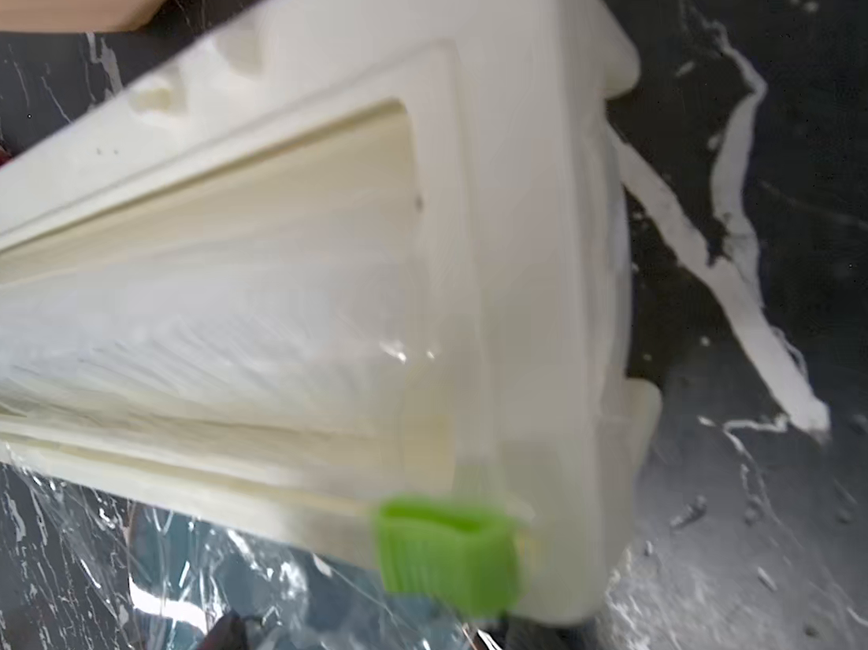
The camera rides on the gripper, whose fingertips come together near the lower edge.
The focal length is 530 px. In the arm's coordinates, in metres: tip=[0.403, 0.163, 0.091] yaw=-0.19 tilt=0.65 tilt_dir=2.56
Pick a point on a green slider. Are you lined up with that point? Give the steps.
Green slider: pixel (446, 555)
Spot straight below the gripper: (540, 469)
Error right in the picture ≈ 0.015 m (measured parallel to the ground, though from here the point appears left of the landing spot)
Error up in the picture ≈ 0.024 m (measured parallel to the ground, though from here the point appears below the landing spot)
Picture right, in the arm's axes = (cos(yaw), sin(yaw)) = (cos(-0.19), sin(-0.19)) = (0.982, -0.189)
Picture up, in the arm's axes = (-sin(yaw), cos(yaw)) = (0.189, 0.982)
Move = error right * picture right + error up * picture up = 0.015 * (0.982, -0.189) + 0.024 * (0.189, 0.982) = (0.019, 0.021) m
Target = tip + move = (0.403, 0.163) + (0.019, 0.021) = (0.422, 0.184) m
Distance to move = sqrt(0.019^2 + 0.021^2) = 0.028 m
Lined up (within 0.02 m)? 0.028 >= 0.02, so no
